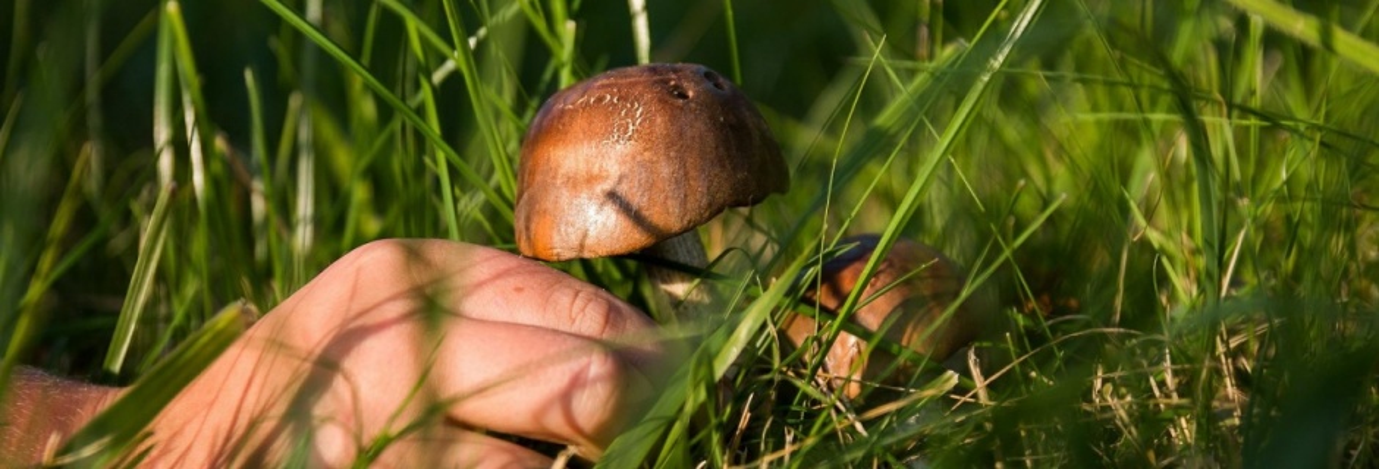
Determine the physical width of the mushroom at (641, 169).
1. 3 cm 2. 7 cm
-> 2.
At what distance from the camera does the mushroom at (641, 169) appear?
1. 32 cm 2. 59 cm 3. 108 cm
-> 2.
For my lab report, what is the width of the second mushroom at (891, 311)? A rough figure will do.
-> 5 cm
